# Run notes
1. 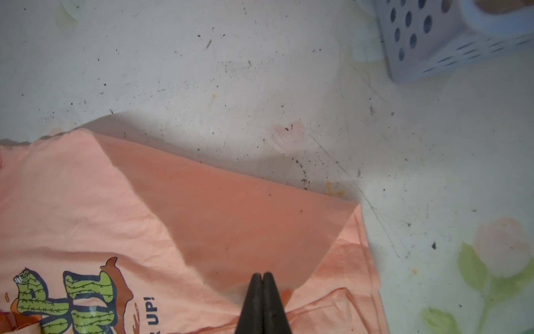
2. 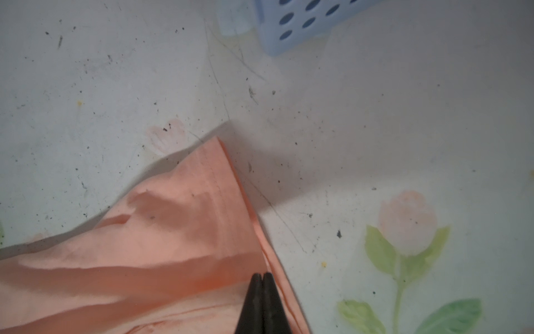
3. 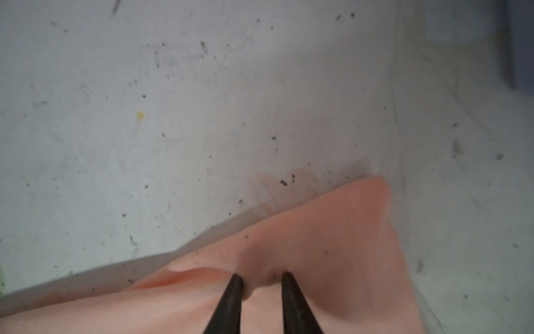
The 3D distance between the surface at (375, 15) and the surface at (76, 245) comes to 200 mm.
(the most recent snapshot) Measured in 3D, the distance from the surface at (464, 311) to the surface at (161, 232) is 164 mm.
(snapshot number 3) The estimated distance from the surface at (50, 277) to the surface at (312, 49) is 206 mm.
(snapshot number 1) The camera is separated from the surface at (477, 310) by 160 mm.
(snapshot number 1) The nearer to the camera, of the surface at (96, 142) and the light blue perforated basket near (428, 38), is the light blue perforated basket near (428, 38).
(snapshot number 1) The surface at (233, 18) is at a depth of 190 mm.
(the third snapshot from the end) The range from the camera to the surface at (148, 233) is 212 mm.
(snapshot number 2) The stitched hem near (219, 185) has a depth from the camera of 150 mm.
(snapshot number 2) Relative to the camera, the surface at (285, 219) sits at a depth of 152 mm.
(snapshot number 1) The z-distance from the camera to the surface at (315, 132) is 179 mm.
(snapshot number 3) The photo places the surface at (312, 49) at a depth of 85 mm.
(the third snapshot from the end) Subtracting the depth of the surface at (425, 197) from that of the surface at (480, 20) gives -78 mm.
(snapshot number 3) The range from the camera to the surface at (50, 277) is 125 mm.
